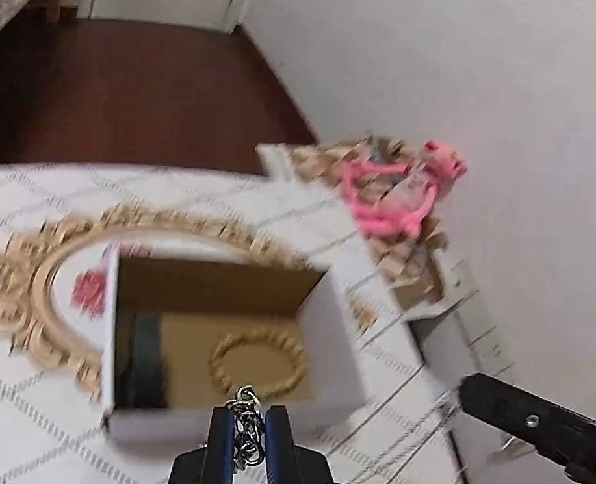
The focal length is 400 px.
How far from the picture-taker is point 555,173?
65.5 cm

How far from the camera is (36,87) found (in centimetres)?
120.0

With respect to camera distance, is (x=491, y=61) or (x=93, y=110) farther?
(x=93, y=110)

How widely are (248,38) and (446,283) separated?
1.875 metres

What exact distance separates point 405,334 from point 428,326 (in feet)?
1.827

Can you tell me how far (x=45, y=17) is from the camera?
1674mm

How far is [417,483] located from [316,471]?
301mm

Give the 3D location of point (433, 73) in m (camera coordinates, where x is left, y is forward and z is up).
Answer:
(-0.359, 0.937, 0.447)

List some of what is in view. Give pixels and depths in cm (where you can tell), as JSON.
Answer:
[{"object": "gold bead bracelet", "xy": [257, 358]}, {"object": "white cardboard box", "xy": [335, 340], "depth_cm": 31.7}, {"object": "dark watch", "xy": [146, 356], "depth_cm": 23.8}, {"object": "silver chain necklace", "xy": [246, 436]}]

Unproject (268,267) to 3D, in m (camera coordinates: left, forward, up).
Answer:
(0.023, 0.320, -0.021)

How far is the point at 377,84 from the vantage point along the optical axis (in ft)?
3.753

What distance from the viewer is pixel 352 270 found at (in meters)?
0.459

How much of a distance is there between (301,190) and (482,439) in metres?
0.672

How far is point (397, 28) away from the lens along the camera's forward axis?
1046 millimetres

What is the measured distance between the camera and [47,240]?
322 millimetres

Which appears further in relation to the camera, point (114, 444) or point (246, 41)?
point (246, 41)

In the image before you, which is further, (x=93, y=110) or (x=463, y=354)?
(x=93, y=110)

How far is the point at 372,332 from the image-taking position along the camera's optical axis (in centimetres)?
40.9
